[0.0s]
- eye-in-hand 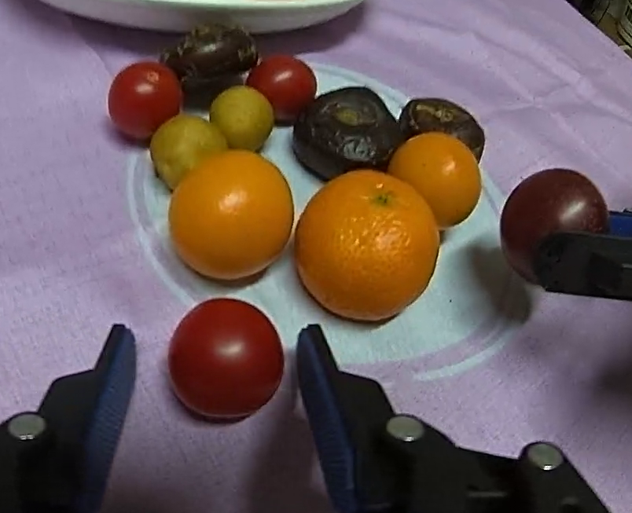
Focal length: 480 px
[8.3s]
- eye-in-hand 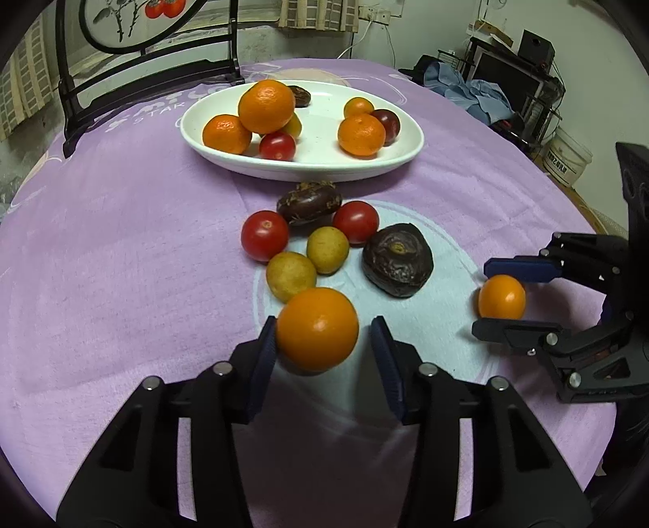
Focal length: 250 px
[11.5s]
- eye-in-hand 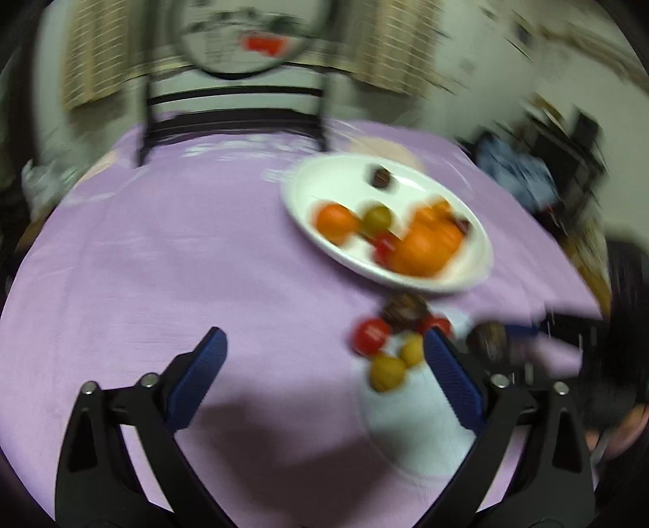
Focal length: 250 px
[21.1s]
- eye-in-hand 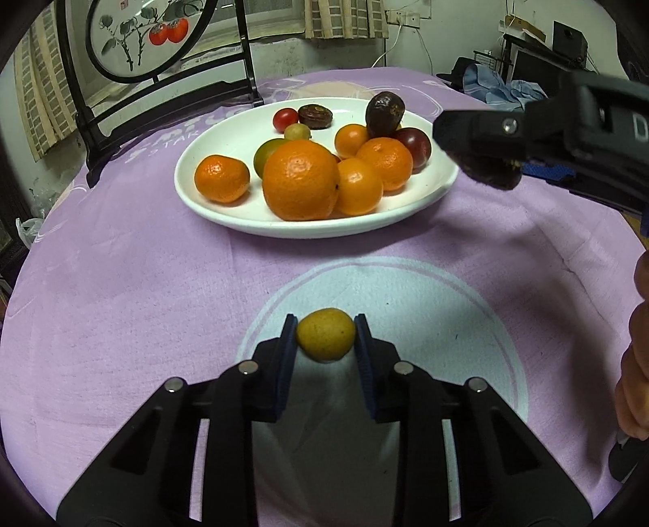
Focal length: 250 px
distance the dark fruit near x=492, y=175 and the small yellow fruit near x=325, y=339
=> 9.8cm
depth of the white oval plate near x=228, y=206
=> 17.2cm
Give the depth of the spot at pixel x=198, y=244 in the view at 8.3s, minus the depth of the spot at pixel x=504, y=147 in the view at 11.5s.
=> -75.2cm
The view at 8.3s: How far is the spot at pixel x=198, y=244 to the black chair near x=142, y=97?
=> 40.6cm
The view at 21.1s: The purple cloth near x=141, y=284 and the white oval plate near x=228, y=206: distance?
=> 8.8cm
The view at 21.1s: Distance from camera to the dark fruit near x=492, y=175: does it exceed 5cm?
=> Yes
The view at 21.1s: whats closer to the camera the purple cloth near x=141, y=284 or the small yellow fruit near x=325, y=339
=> The small yellow fruit
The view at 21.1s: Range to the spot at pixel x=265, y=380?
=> 7.5cm
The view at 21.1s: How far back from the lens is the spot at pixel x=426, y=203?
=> 13.4cm
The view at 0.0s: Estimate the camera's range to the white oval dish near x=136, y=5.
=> 17.0cm
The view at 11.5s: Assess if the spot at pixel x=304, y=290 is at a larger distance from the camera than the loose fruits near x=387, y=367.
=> Yes
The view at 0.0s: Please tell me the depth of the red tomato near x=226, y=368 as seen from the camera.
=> 10.8cm
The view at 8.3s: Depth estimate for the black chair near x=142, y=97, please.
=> 29.2cm
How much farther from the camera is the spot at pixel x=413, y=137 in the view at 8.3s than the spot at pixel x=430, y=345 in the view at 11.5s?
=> 12.3cm
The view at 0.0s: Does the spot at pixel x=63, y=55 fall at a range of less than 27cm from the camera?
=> Yes
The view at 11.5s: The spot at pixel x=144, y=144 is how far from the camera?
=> 31.7cm
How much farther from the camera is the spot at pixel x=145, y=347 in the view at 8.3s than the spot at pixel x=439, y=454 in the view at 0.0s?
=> 2.6cm
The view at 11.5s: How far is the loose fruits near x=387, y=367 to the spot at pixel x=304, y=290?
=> 9.3cm
